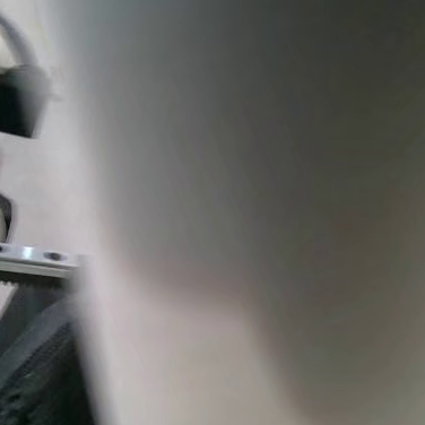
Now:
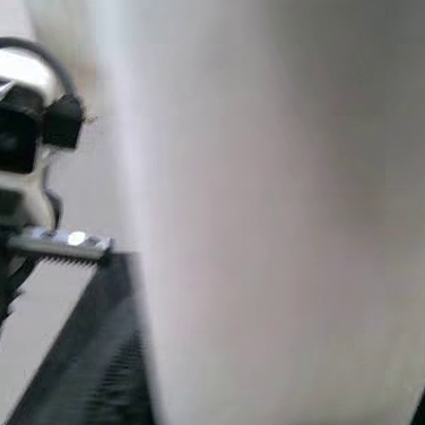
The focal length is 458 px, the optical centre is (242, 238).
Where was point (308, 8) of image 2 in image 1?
out of view
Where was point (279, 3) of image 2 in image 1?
out of view
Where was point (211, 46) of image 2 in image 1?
out of view
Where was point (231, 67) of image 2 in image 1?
out of view
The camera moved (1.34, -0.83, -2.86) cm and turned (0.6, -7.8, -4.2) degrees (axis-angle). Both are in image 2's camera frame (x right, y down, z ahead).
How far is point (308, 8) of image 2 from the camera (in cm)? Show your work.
Same point in image 1: out of view, so can't triangulate
Estimated depth ≈ 4.2 cm
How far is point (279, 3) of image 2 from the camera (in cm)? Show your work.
Same point in image 1: out of view, so can't triangulate
Estimated depth ≈ 4.2 cm
